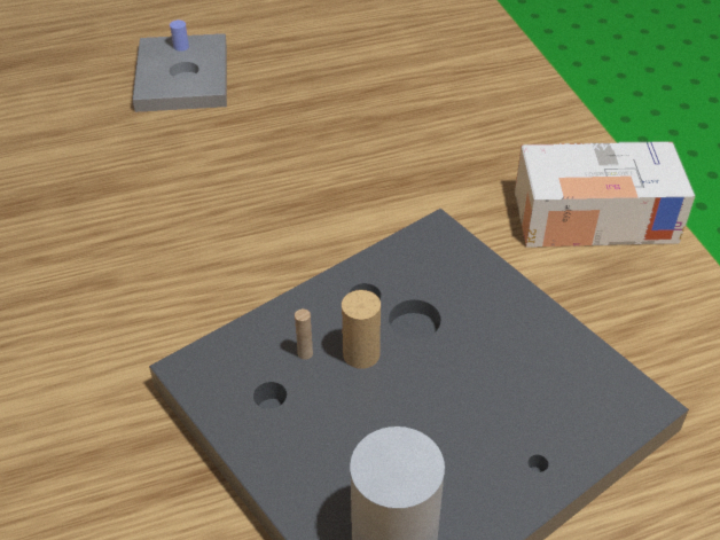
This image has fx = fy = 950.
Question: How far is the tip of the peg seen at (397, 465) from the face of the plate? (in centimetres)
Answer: 5 centimetres

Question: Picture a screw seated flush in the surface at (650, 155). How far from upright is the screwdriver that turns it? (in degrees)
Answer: 0°

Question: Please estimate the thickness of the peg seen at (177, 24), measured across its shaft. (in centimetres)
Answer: 1 centimetre

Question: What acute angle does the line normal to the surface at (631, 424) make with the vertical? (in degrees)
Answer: 0°

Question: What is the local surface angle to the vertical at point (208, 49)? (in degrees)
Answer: 90°

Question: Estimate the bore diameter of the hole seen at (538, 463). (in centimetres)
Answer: 1 centimetre

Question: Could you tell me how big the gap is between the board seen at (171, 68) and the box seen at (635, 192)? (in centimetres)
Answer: 19 centimetres

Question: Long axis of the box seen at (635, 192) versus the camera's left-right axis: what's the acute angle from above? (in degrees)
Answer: 2°

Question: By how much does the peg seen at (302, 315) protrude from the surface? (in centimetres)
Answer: 3 centimetres

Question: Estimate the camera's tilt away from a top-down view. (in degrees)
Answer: 44°

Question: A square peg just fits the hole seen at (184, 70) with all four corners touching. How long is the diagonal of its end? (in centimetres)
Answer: 2 centimetres

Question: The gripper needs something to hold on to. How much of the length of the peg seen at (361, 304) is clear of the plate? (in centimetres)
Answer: 3 centimetres

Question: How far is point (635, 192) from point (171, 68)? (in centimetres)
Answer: 31 centimetres

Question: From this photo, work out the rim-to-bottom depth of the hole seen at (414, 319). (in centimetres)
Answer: 1 centimetre

